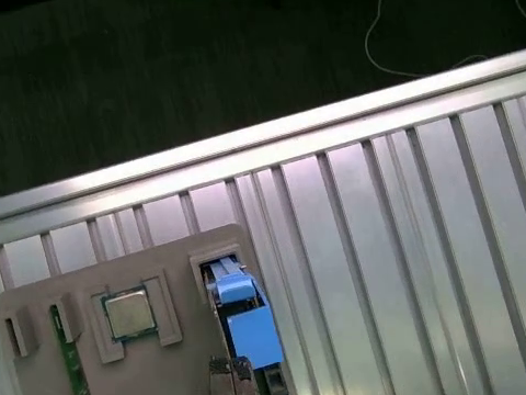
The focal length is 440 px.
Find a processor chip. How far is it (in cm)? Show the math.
Location: (128, 309)
Edges: (123, 292), (136, 336)
Apparent span = sqrt((136 - 123)^2 + (336 - 292)^2) = 46 px
Actual span: about 3.6 cm
Distance = focal length * actual span / apparent span = 440 * 3.6 / 46 = 34.4 cm
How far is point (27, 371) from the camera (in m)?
0.34
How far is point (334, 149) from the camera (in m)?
0.36
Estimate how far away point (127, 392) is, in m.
0.34
